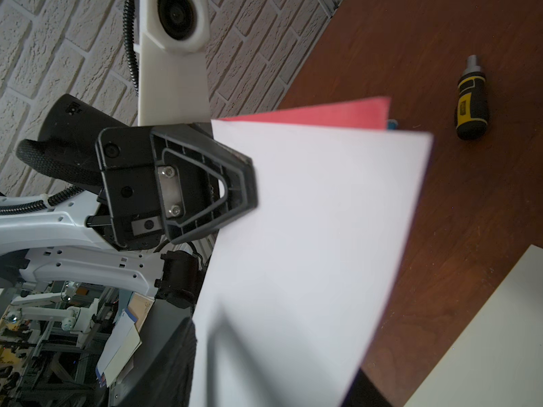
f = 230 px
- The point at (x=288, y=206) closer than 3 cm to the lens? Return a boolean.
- False
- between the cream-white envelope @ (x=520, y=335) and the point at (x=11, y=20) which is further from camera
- The point at (x=11, y=20), I'd say.
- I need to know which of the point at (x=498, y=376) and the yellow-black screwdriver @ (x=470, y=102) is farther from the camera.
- The yellow-black screwdriver @ (x=470, y=102) is more distant.
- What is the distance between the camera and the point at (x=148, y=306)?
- Looks like 70.3 cm.
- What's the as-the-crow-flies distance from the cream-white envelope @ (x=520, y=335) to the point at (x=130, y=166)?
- Around 32.8 cm, point to point.
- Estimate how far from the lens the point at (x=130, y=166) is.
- It's roughly 12.4 cm from the lens.
